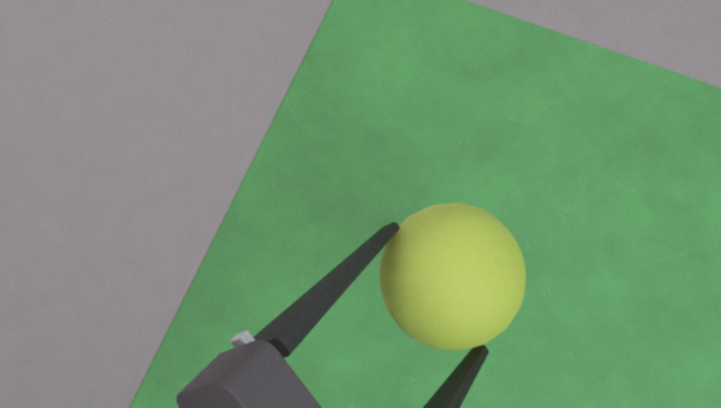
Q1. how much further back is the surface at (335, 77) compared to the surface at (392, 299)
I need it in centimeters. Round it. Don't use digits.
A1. twenty-one centimetres

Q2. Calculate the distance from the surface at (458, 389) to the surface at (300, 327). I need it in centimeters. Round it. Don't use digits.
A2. ten centimetres

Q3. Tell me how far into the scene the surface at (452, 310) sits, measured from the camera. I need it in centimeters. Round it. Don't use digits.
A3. forty-five centimetres

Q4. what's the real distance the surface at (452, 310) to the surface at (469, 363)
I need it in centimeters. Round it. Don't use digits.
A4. four centimetres

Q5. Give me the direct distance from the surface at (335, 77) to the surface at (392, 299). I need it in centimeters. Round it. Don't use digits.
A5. twenty-five centimetres

